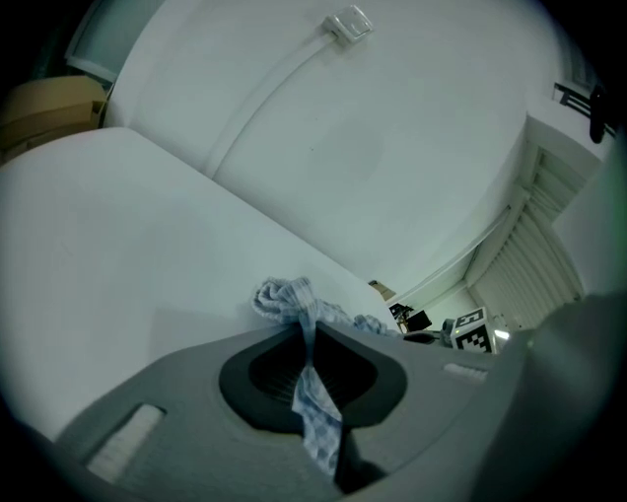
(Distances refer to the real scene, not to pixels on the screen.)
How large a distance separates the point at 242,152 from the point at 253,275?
1.012 feet

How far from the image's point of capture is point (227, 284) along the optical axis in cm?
18.6

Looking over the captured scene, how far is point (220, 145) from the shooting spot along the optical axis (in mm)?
282

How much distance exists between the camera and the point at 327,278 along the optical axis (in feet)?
1.367

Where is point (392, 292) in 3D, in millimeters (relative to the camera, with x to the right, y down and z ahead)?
(760, 398, 1312)

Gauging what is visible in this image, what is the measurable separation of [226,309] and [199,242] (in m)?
0.108

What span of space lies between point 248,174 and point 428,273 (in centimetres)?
169.2

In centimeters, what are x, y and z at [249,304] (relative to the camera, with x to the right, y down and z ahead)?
(-8.9, 7.5, 19.4)

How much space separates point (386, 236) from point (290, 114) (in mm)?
622

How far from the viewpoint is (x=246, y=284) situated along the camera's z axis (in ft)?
0.695

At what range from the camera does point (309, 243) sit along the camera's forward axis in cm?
57.1

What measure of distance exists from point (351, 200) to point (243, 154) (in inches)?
13.99

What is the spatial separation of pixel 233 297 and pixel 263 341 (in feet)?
0.436

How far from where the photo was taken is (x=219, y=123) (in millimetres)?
245

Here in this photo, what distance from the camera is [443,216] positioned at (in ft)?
2.305

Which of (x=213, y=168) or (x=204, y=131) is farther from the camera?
(x=213, y=168)

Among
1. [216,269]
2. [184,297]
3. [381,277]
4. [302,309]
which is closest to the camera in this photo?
[302,309]

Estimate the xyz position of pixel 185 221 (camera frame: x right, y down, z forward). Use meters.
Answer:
(-0.199, -0.046, 0.188)

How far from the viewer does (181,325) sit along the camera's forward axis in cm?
11.1

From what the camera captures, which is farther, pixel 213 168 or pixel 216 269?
pixel 213 168

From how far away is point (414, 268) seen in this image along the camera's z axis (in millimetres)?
1073

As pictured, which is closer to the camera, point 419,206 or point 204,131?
point 204,131

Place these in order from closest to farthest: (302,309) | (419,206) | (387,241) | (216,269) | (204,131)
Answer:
(302,309), (216,269), (204,131), (419,206), (387,241)
